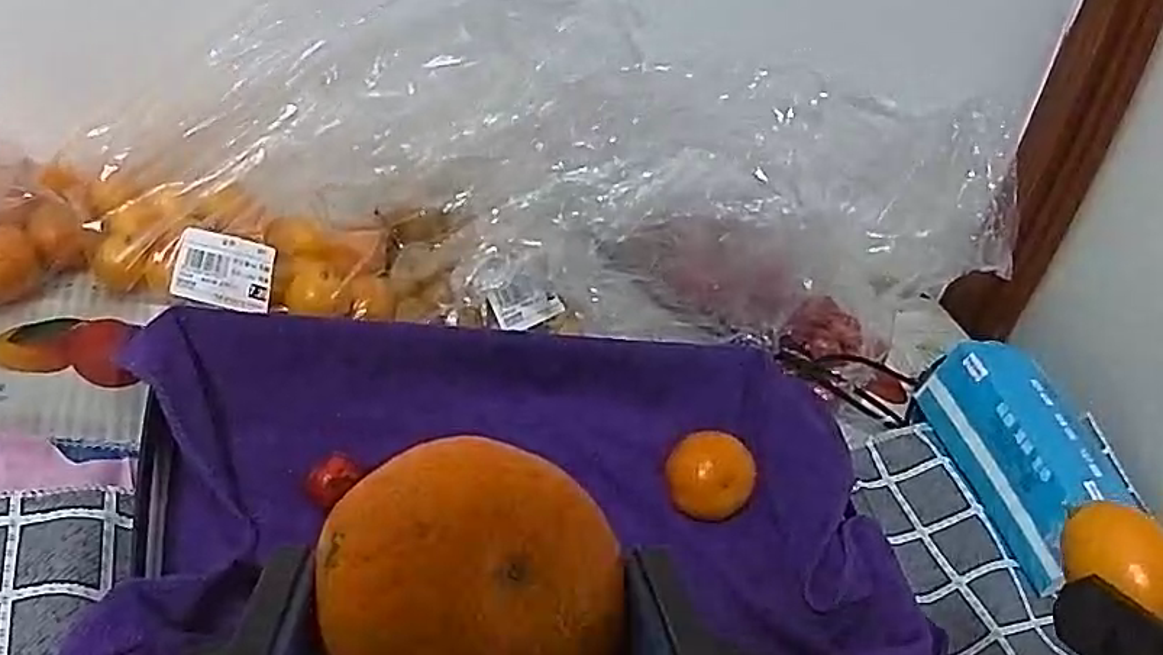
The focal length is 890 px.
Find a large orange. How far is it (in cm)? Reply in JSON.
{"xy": [465, 568], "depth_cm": 10.0}
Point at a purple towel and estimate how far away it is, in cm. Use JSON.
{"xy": [803, 581], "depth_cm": 39.2}
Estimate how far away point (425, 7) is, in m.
0.41
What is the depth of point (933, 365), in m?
0.59
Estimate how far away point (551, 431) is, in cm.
43.9
